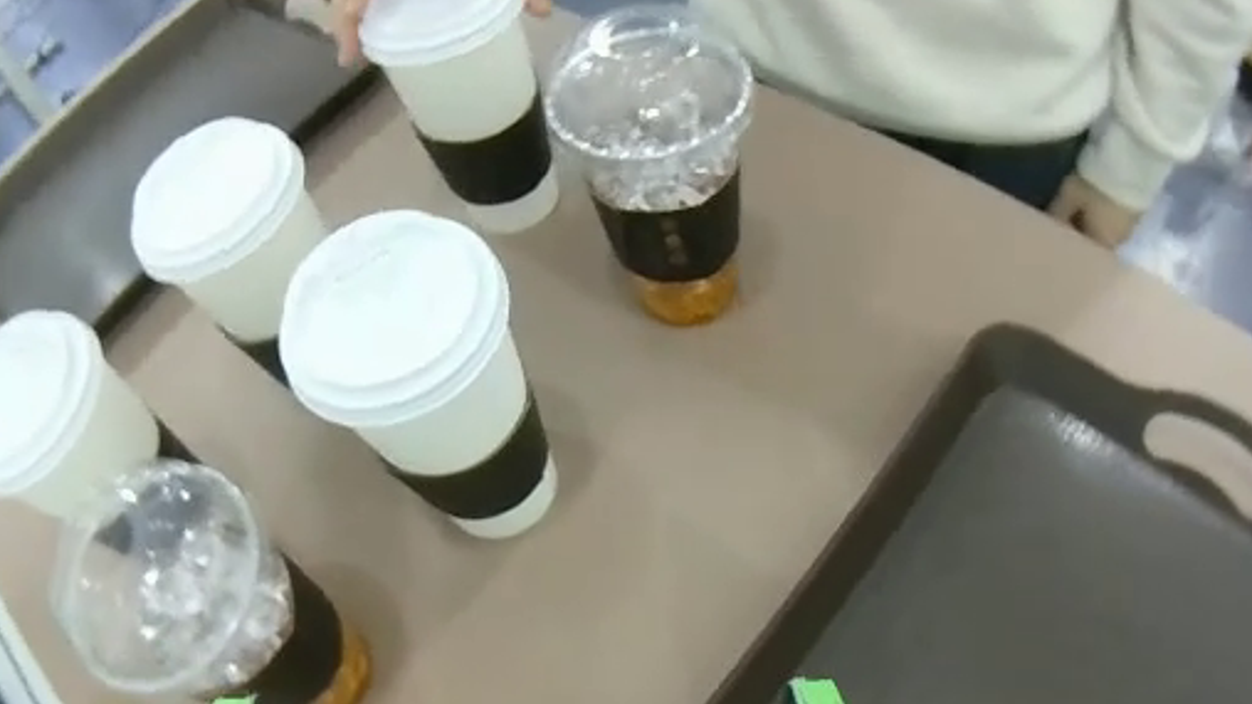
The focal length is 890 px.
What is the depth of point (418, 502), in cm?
46.5
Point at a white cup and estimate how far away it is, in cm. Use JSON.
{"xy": [398, 349], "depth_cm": 30.4}
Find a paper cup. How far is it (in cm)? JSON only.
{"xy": [440, 23], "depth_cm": 39.2}
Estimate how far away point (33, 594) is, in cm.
47.5
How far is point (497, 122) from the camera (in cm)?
45.6
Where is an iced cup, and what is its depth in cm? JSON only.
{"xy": [650, 92], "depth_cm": 34.6}
